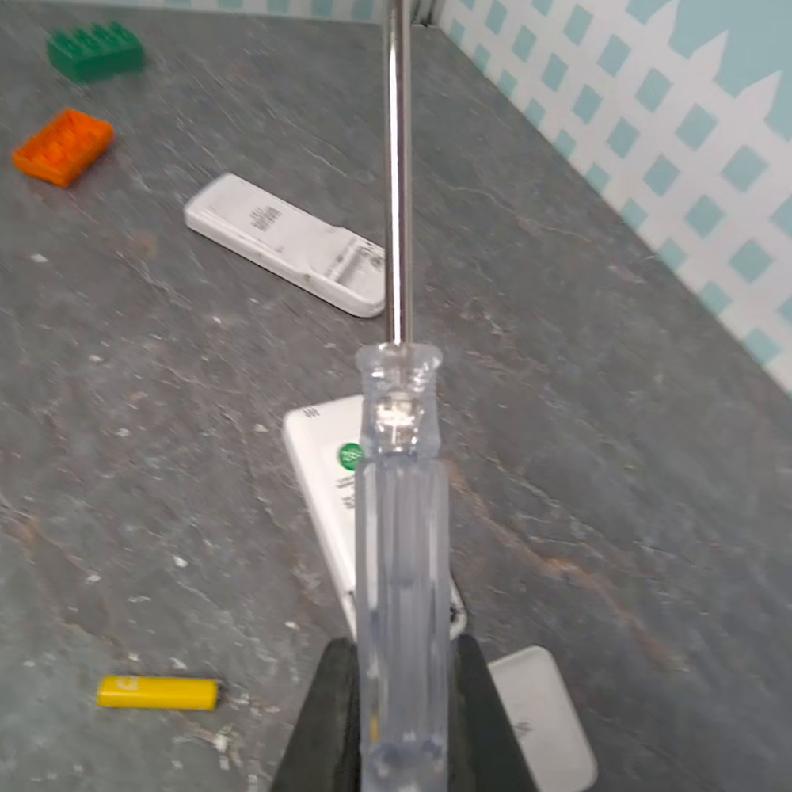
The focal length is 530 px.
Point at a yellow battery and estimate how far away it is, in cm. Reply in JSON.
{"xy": [124, 692], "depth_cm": 20.5}
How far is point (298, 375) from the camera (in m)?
0.324
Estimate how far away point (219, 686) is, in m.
0.223
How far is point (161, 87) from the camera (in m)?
0.449
